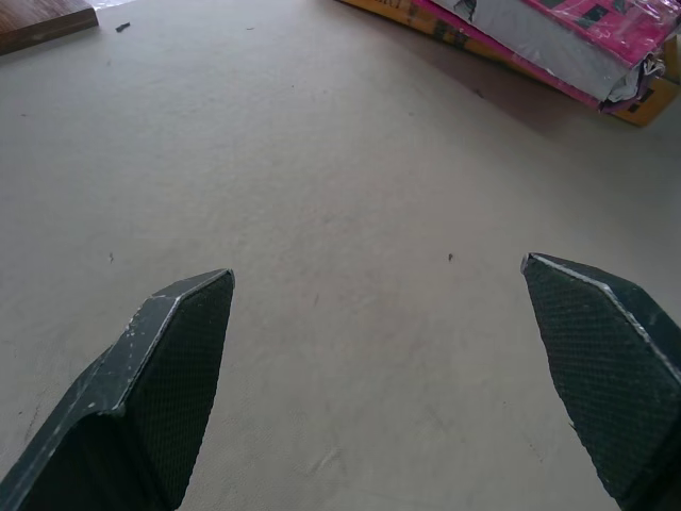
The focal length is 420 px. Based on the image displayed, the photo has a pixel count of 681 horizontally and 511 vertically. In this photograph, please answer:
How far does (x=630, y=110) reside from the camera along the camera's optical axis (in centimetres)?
25.8

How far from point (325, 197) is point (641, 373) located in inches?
5.68

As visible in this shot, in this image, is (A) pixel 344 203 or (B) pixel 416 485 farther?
(A) pixel 344 203

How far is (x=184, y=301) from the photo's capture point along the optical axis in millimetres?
76

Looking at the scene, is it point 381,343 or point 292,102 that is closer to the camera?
point 381,343

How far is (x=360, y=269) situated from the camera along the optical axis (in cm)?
17.2

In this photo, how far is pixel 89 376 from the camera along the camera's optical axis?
0.062 m

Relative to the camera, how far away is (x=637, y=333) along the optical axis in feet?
0.211

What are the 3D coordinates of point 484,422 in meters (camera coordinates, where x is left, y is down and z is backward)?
(-0.049, 0.056, -0.143)

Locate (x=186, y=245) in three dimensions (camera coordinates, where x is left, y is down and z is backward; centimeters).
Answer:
(5.9, -0.5, -16.2)

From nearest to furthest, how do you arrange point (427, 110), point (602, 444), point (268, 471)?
point (602, 444) → point (268, 471) → point (427, 110)

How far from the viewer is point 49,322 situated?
0.134m

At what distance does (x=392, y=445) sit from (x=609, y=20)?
0.242m

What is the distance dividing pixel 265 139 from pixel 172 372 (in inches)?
6.04

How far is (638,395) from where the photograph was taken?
64 mm

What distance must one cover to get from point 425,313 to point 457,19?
0.177m

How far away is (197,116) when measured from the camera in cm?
20.2

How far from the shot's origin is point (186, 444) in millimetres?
73

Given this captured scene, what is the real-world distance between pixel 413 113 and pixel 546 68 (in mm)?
74

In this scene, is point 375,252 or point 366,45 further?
point 366,45

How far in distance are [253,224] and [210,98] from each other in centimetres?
8.1

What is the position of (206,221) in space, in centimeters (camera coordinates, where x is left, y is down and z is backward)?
(5.4, -1.4, -17.0)

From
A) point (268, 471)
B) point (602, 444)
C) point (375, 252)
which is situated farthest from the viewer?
point (375, 252)
